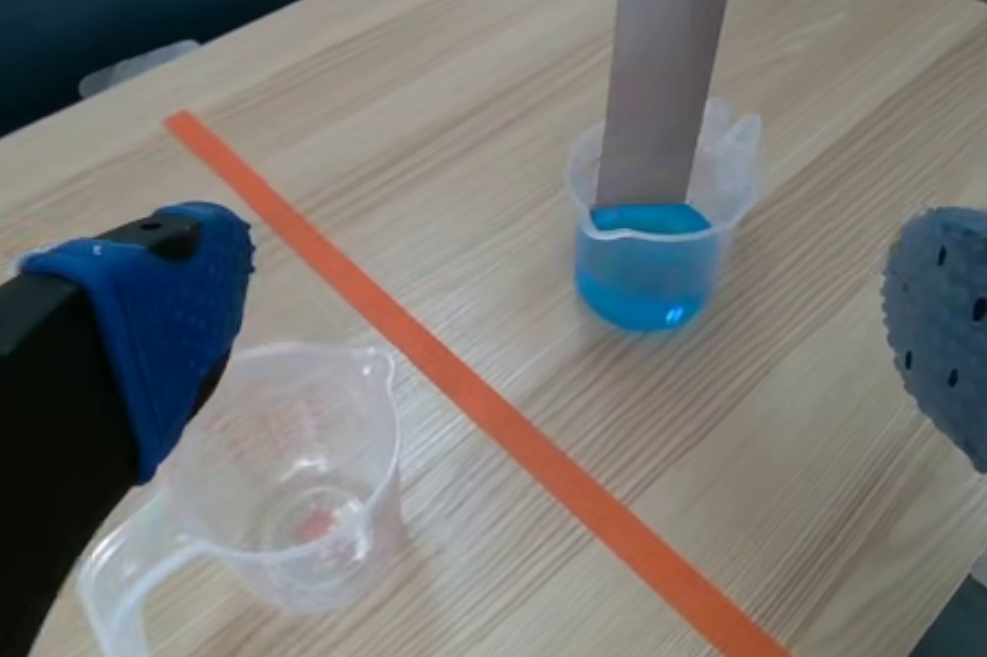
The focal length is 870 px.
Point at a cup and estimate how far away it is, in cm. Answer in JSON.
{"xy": [275, 486], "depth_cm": 39.3}
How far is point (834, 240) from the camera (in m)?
0.507
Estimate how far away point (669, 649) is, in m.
0.351
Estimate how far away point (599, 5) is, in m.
0.683
